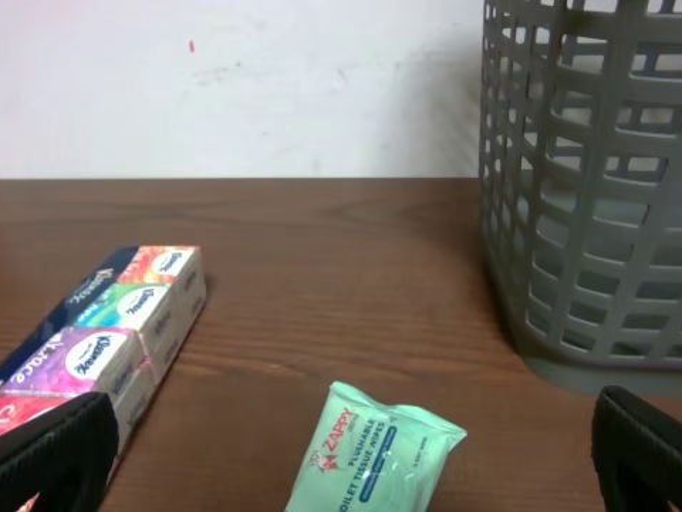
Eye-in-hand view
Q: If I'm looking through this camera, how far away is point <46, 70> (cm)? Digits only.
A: 57.0
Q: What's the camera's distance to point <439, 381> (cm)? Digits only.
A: 31.9
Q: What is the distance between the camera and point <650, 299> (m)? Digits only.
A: 0.245
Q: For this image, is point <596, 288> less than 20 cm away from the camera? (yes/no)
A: No.
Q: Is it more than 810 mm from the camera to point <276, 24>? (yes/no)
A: No.
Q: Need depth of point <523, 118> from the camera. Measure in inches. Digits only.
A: 10.2
